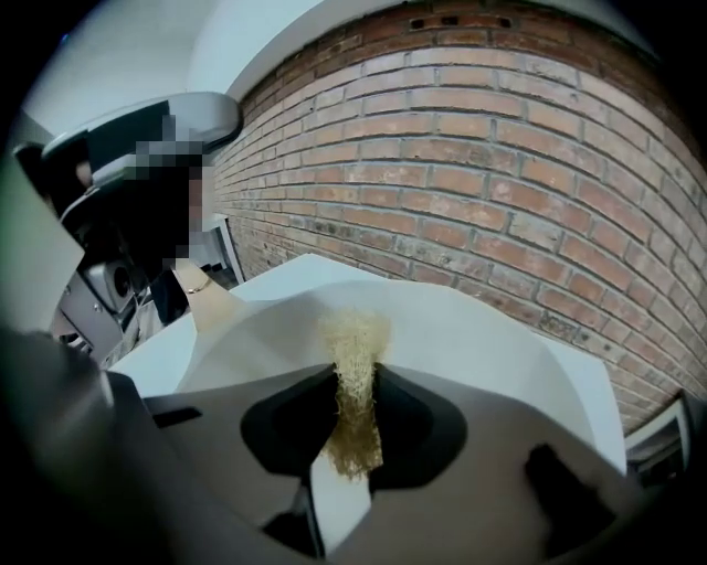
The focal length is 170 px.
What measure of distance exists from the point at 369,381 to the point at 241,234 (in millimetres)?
1472

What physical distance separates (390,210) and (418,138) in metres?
0.18

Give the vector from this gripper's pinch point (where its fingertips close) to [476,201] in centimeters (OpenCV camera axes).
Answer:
(25.9, -22.5, 17.8)

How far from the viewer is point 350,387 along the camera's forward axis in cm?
9.4

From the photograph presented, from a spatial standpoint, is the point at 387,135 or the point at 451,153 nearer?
the point at 451,153

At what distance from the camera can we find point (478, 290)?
0.36m

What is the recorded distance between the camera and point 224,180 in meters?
0.99

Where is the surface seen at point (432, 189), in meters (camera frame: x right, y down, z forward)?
(0.171, -0.211, 0.327)

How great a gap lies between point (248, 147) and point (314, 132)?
0.56 meters

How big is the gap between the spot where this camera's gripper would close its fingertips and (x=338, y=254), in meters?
0.52

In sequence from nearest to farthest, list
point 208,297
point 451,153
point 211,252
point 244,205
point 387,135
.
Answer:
point 208,297 → point 451,153 → point 387,135 → point 244,205 → point 211,252

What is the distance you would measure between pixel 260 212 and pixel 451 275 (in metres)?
0.97

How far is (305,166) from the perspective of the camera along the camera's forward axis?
503mm

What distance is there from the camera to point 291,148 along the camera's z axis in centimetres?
50.1

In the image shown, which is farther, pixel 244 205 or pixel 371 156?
pixel 244 205

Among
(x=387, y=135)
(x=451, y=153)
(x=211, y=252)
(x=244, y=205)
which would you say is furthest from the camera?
(x=211, y=252)

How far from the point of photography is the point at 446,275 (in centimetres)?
39.6

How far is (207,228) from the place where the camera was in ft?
3.87

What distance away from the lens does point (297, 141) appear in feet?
1.54

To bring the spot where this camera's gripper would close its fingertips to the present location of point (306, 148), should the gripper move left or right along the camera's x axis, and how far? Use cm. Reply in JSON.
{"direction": "left", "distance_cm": 16.2}

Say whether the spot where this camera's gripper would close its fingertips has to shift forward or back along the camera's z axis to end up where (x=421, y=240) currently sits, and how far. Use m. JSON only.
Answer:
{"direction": "forward", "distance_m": 0.291}

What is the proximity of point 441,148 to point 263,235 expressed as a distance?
0.97 m

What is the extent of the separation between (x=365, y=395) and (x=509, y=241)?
40.2 centimetres

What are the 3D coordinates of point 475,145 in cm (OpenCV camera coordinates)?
(23.7, -27.5, 23.1)

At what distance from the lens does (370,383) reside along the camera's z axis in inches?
3.74

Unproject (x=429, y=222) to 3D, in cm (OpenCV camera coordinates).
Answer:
(17.4, -14.5, 36.7)

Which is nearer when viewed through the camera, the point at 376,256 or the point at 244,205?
the point at 376,256
